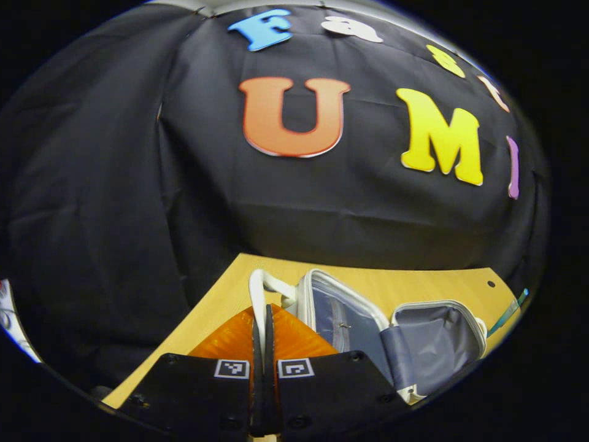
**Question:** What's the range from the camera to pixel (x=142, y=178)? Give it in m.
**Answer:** Around 0.387 m

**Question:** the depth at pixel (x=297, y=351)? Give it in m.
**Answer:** Around 0.076 m

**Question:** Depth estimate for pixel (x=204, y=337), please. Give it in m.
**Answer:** Around 0.234 m

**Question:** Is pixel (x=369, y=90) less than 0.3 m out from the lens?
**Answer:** No

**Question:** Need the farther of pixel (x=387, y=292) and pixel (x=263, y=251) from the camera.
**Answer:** Pixel (x=263, y=251)

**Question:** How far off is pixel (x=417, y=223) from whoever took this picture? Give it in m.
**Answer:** Around 0.505 m

